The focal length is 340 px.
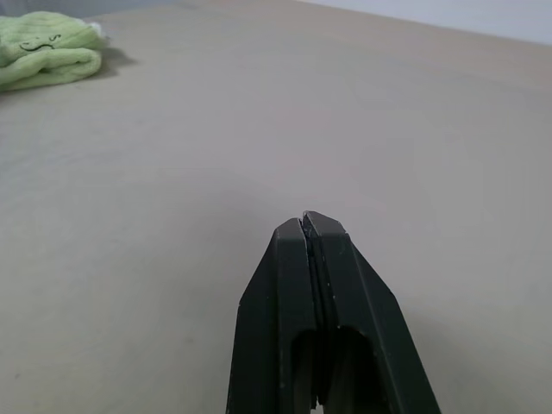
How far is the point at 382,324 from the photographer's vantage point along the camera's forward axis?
6.0cm

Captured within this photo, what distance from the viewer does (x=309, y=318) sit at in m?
0.059

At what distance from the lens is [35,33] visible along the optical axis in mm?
371

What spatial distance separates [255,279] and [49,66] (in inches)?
15.62

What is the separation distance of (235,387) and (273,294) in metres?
0.018

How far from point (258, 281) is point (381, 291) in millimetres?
24

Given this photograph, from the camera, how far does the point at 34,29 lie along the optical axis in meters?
0.376

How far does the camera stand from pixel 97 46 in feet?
1.319

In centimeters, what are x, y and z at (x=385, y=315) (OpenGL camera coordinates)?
(2.1, -2.0, -6.2)

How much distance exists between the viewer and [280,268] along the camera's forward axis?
2.67 inches

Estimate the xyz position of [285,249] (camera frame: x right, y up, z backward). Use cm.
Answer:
(0.3, -0.9, -7.2)

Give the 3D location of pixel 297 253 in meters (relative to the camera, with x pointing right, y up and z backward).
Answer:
(0.005, -0.010, -0.071)

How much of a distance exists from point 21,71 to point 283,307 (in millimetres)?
404

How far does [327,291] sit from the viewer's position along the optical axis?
0.064 metres

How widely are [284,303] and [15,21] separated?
48.9 centimetres

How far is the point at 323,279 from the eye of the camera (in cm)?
6.6

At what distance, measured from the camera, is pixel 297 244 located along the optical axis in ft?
0.241
